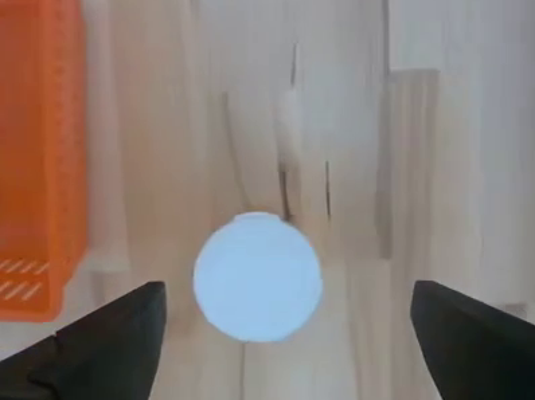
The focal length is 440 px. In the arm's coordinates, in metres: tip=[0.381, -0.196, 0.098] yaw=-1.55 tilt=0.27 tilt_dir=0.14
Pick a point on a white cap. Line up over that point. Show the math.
White cap: pixel (257, 271)
Going straight down, the gripper lands at: (281, 264)
Offset right in the picture ≈ -0.008 m
Offset up in the picture ≈ -0.003 m
Picture right, in the arm's axes = (cos(yaw), sin(yaw)) = (cos(-1.55), sin(-1.55)) = (0.021, -1.000)
Picture up, in the arm's axes = (-sin(yaw), cos(yaw)) = (1.000, 0.021)
Move = offset right × picture right + offset up × picture up = -0.008 × (0.021, -1.000) + (-0.003) × (1.000, 0.021) = (-0.003, 0.008) m
Target = tip + move = (0.381, -0.196) + (-0.003, 0.008) = (0.378, -0.188) m
Length of the move = √((-0.003)² + 0.008²) = 0.009 m
Already lined up (within 0.02 m)? 0.009 < 0.02, so yes
